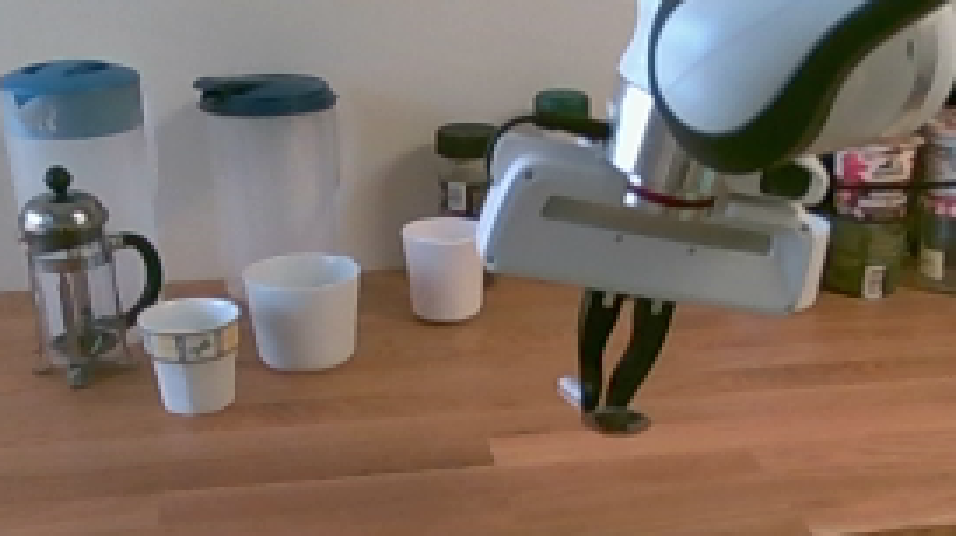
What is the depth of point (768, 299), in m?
0.855
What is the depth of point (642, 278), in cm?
84.0
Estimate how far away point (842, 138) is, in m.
0.688
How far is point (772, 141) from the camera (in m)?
0.643
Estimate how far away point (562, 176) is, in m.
0.802
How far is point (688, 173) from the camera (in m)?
0.781
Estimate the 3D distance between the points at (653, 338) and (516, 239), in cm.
11.2
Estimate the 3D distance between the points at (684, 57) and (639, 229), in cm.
19.0
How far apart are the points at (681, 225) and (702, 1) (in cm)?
20.7
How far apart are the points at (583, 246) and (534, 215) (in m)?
0.036
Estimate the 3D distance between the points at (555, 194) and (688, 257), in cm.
9.0
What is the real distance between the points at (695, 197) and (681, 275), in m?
0.053
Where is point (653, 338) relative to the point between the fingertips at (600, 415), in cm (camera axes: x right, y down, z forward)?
3.0, -4.7, -3.8
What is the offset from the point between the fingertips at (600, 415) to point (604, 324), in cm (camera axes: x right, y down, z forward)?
0.0, -5.5, -4.6
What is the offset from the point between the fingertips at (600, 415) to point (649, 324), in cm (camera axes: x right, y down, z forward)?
2.8, -5.5, -4.3
